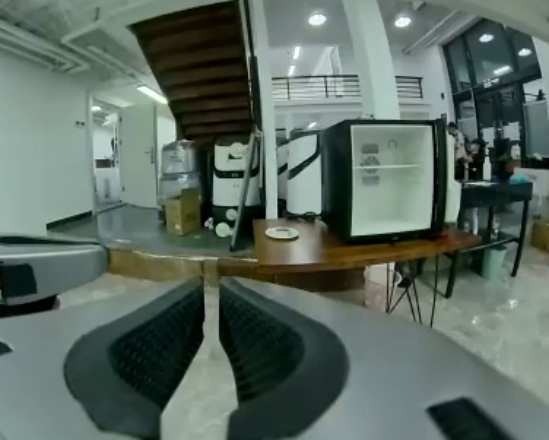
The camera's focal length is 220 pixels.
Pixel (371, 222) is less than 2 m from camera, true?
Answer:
Yes
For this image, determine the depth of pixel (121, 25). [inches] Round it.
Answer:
69 in
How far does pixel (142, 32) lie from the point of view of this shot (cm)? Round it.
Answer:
211 cm
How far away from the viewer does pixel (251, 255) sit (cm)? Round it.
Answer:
259 cm
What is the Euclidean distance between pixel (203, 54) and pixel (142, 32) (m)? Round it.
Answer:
1.05 m
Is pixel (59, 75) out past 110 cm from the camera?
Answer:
Yes
